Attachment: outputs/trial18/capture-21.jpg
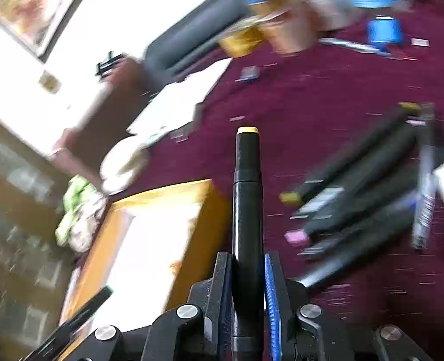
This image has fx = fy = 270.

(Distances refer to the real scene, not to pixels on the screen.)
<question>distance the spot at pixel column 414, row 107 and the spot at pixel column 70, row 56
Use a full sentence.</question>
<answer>Taking depth into account, the spot at pixel column 414, row 107 and the spot at pixel column 70, row 56 are 2.50m apart.</answer>
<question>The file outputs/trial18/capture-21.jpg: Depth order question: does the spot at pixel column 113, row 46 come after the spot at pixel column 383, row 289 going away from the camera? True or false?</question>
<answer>true</answer>
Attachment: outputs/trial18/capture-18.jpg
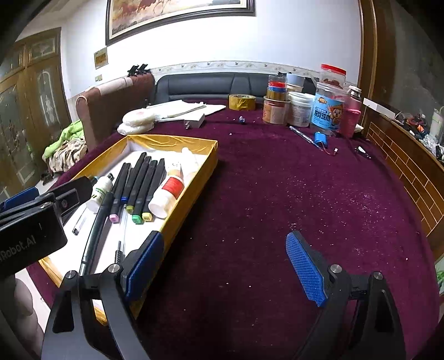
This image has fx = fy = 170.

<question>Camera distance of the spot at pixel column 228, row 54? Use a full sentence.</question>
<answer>Relative to the camera, the spot at pixel column 228, row 54 sits at a depth of 1.34m.</answer>
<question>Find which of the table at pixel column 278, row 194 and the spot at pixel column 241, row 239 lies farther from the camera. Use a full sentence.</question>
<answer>Comparing the table at pixel column 278, row 194 with the spot at pixel column 241, row 239, the object at greater depth is the table at pixel column 278, row 194.</answer>
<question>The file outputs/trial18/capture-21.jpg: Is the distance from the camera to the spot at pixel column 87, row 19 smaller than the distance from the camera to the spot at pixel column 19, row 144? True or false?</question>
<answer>true</answer>
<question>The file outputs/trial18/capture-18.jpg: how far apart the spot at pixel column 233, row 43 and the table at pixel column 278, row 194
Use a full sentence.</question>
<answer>The table at pixel column 278, row 194 lies at a distance from the spot at pixel column 233, row 43 of about 1.76m.</answer>
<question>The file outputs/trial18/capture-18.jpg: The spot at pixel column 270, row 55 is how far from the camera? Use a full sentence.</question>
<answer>The spot at pixel column 270, row 55 sits 1.26m from the camera.</answer>
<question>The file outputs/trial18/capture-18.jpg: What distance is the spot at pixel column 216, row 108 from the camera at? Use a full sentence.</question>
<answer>The spot at pixel column 216, row 108 appears at a camera distance of 0.61m.</answer>
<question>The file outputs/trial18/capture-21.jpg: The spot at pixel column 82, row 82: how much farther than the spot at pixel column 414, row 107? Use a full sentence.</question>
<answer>Depth-wise, the spot at pixel column 82, row 82 exceeds the spot at pixel column 414, row 107 by 1.91m.</answer>
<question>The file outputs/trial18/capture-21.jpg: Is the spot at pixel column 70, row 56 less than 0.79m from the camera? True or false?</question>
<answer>false</answer>
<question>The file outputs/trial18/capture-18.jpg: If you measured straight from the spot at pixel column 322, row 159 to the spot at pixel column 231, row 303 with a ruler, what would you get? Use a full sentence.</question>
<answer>A string stretched from the spot at pixel column 322, row 159 to the spot at pixel column 231, row 303 would measure 0.35m.</answer>
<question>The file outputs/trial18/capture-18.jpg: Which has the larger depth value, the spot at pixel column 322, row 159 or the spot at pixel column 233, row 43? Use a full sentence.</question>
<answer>Of the spot at pixel column 322, row 159 and the spot at pixel column 233, row 43, the one sitting further away is the spot at pixel column 233, row 43.</answer>
